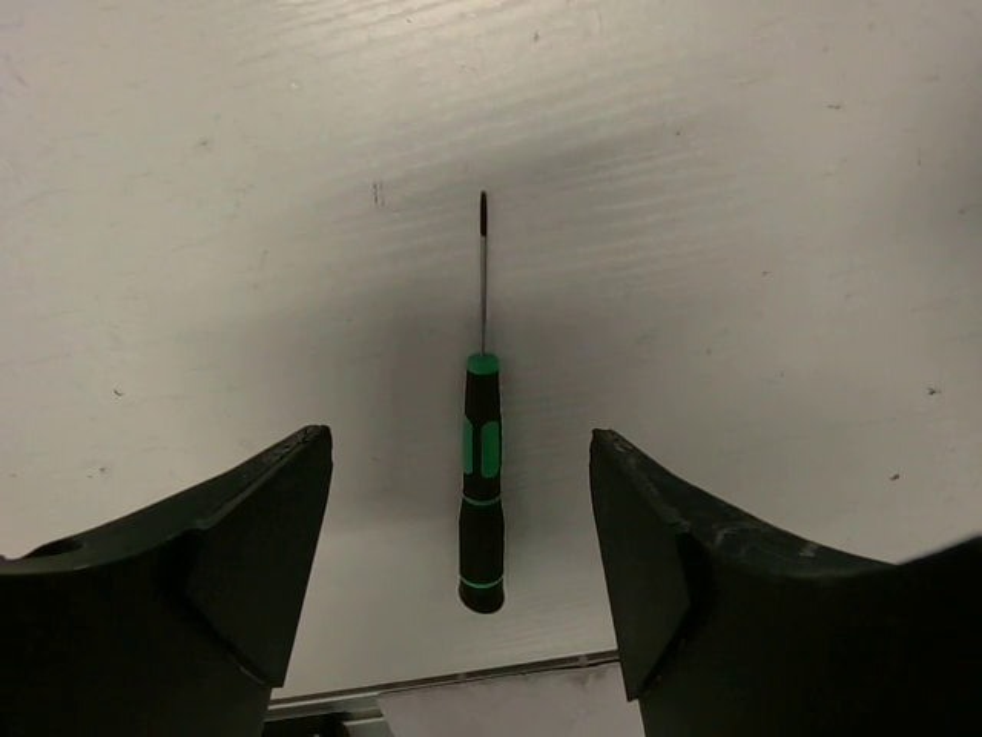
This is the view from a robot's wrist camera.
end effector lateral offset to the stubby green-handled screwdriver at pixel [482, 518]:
right: 6 mm
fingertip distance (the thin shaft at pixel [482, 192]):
70 mm
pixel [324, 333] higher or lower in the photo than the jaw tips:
higher
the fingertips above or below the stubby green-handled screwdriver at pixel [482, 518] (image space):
above
